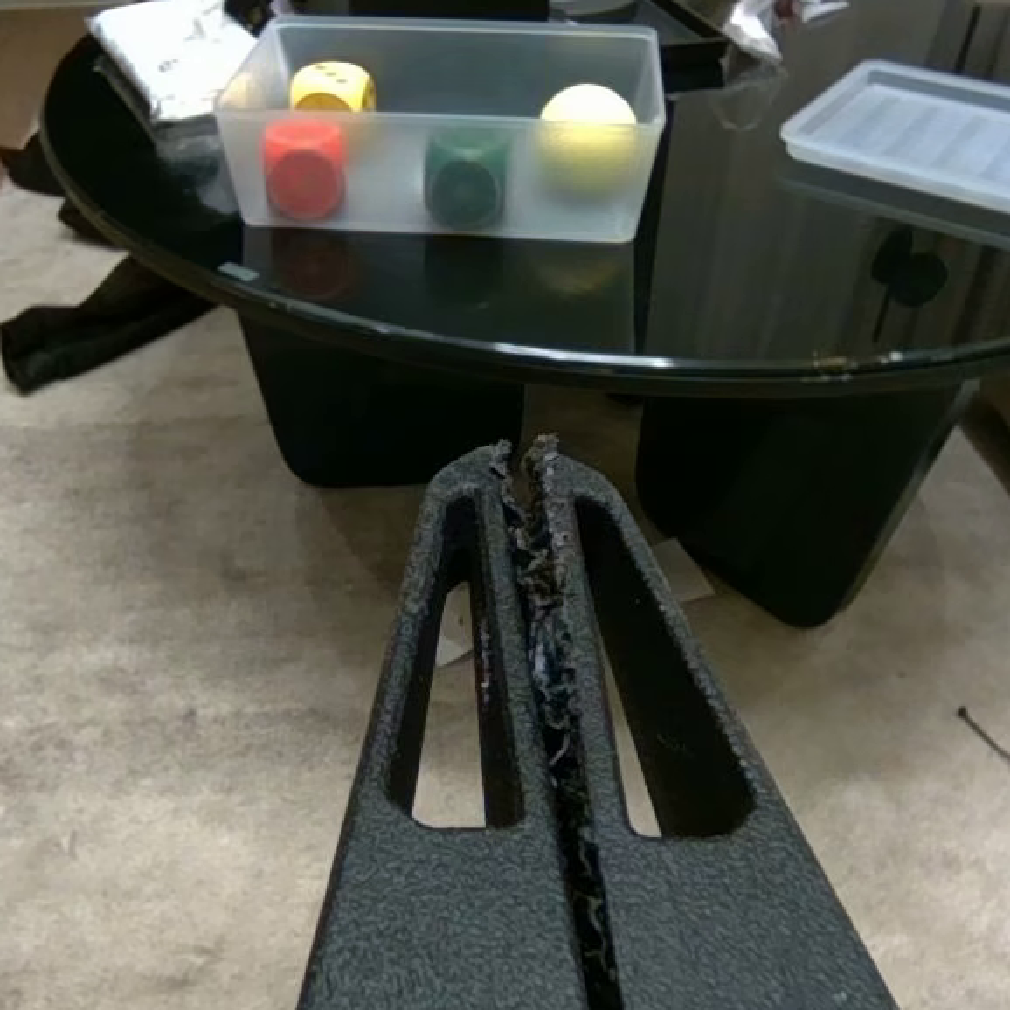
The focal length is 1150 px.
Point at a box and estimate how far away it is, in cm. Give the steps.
Position in the image: (448, 163)
Opposite edges: (217, 119), (659, 136)
Size in pixels = √((659 − 217)² + (136 − 119)²) = 442 px
True size ≈ 24.9 cm
Distance = focal length × true size / size in pixels = 1150 × 24.9 / 442 = 64.8 cm
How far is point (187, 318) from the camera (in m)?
1.41
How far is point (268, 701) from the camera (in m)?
0.95
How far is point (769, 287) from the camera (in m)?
0.64
